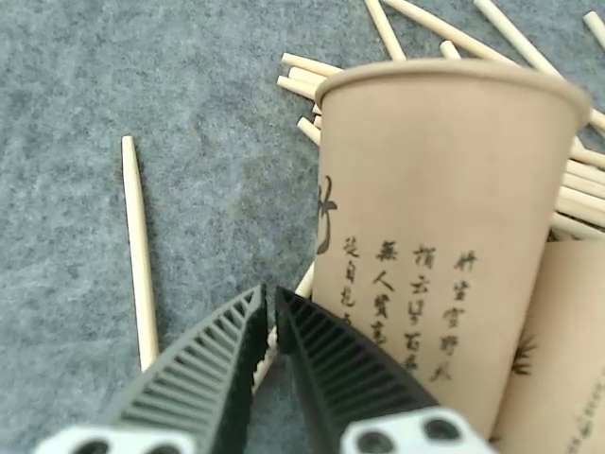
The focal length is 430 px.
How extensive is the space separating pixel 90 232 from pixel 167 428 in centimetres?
10.5

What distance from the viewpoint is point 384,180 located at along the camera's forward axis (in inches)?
4.34

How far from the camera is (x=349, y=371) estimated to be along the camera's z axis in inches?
3.59

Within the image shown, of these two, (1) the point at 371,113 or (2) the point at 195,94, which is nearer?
(1) the point at 371,113

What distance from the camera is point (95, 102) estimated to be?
6.61 inches

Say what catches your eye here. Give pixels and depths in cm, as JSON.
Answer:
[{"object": "cup", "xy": [444, 236], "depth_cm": 10.7}, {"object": "single chopstick", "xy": [138, 246], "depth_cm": 16.1}]

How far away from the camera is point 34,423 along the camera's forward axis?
153 millimetres

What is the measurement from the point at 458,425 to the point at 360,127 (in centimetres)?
7.2

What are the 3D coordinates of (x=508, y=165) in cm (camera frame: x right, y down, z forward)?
(5.1, -1.3, 10.2)

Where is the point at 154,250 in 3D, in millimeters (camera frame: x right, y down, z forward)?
(-53, 11, 164)

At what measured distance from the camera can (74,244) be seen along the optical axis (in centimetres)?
16.2

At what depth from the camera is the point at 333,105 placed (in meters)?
0.122

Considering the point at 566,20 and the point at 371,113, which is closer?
the point at 371,113

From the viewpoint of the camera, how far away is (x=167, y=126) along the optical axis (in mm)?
170

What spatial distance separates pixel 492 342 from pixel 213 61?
0.142 metres

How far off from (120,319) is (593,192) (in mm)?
180

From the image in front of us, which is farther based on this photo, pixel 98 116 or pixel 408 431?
pixel 98 116

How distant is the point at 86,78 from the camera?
0.552ft
